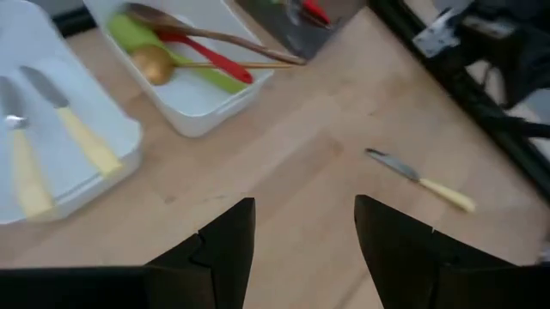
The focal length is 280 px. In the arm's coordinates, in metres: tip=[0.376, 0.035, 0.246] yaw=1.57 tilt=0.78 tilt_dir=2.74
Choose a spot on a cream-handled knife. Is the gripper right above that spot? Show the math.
Cream-handled knife: at (35, 200)
Spot straight below the gripper: (210, 243)
Error right in the image ≈ -0.148 m
Error up in the image ≈ 0.024 m
Image right, in the arm's axes = (cos(yaw), sin(yaw)) = (cos(1.57), sin(1.57)) = (0.001, 1.000)
Image up, in the arm's axes = (-sin(yaw), cos(yaw)) = (-1.000, 0.001)
Move = error right · image right + error up · image up = -0.148 · (0.001, 1.000) + 0.024 · (-1.000, 0.001) = (-0.024, -0.148) m
New position = tip + move = (0.376, 0.035) + (-0.024, -0.148) = (0.352, -0.113) m
Distance to move = √((-0.024)² + (-0.148)²) = 0.150 m
Lined up (within 0.02 m)? 0.150 ≥ 0.02, so no
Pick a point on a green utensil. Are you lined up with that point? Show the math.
Green utensil: at (132, 34)
Spot straight below the gripper: (210, 243)
Error right in the image ≈ -0.119 m
Error up in the image ≈ 0.240 m
Image right, in the arm's axes = (cos(yaw), sin(yaw)) = (cos(1.57), sin(1.57)) = (0.001, 1.000)
Image up, in the arm's axes = (-sin(yaw), cos(yaw)) = (-1.000, 0.001)
Move = error right · image right + error up · image up = -0.119 · (0.001, 1.000) + 0.240 · (-1.000, 0.001) = (-0.240, -0.119) m
New position = tip + move = (0.376, 0.035) + (-0.240, -0.119) = (0.136, -0.084) m
Distance to move = √((-0.240)² + (-0.119)²) = 0.268 m
Lined up (within 0.02 m)? 0.268 ≥ 0.02, so no
